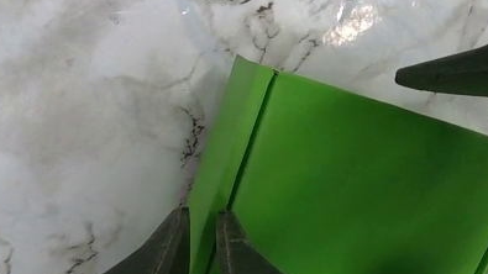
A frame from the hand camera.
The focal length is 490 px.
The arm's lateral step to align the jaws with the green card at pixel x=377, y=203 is 6 cm to the right.
